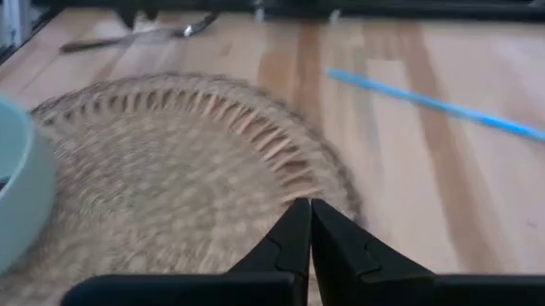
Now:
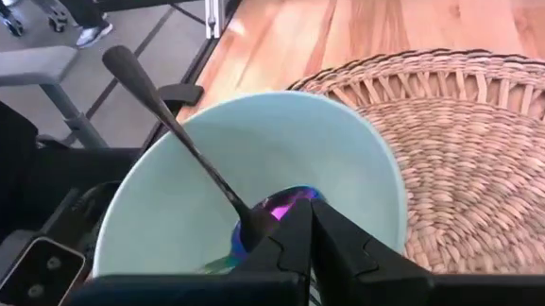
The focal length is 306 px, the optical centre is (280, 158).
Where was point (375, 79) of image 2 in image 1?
[139, 93]
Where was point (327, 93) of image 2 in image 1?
[93, 102]
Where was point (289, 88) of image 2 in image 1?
[64, 96]
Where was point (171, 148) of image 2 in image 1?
out of view
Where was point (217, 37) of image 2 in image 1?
[19, 44]
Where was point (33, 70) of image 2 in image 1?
out of view
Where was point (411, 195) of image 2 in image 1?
[121, 185]
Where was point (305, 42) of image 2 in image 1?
[100, 59]
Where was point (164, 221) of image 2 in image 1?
out of view
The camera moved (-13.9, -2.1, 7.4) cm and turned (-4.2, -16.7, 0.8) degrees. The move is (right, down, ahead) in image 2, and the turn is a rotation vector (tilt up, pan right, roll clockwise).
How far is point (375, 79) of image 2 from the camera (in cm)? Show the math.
Match in image 1: (139, 93)
Lens distortion: small
With the camera's turn undone = (139, 93) rotated by (4.2, 16.7, -0.8) degrees = (234, 77)
Disparity in x = 234 − 375 = -141 px
Pixels from centre = 234 − 280 = -46 px
Depth = (focal length × move right − pixels from centre × move ahead) ÷ disparity = (306 × (-13.9) − (-46) × 7.4) ÷ (-141) = (-4253.4 − (-340.4)) ÷ (-141) = -3913 ÷ (-141) = 27.8 cm
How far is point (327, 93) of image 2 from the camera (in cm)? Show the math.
Match in image 1: (93, 102)
Lens distortion: small
With the camera's turn undone = (93, 102) rotated by (4.2, 16.7, -0.8) degrees = (197, 88)
Disparity in x = 197 − 327 = -130 px
Pixels from centre = 197 − 280 = -83 px
Depth = (focal length × move right − pixels from centre × move ahead) ÷ disparity = (306 × (-13.9) − (-83) × 7.4) ÷ (-130) = (-4253.4 − (-614.2)) ÷ (-130) = -3639.2 ÷ (-130) = 28.0 cm
